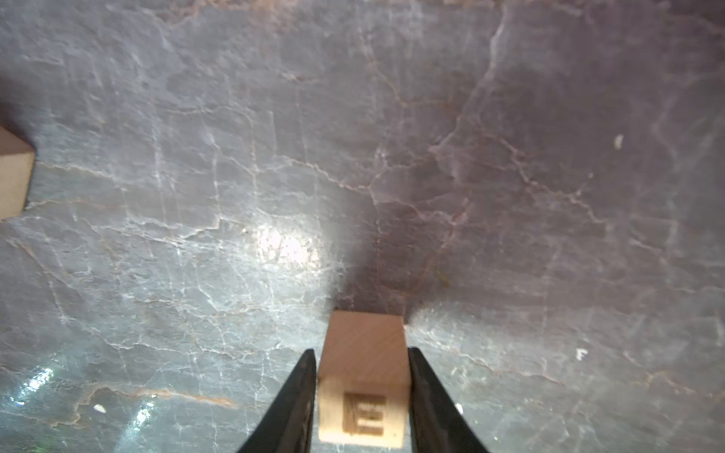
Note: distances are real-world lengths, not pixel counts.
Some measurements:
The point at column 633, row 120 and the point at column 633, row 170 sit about 0.6 inches from each other.
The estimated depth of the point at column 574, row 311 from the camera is 3.9 inches.
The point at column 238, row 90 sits 3.2 inches from the camera.
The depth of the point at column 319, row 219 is 3.7 inches.
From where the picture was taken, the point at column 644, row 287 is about 3.6 inches away.
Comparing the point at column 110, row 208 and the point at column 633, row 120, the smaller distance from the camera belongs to the point at column 633, row 120.
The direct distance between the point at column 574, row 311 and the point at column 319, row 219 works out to 4.1 inches.
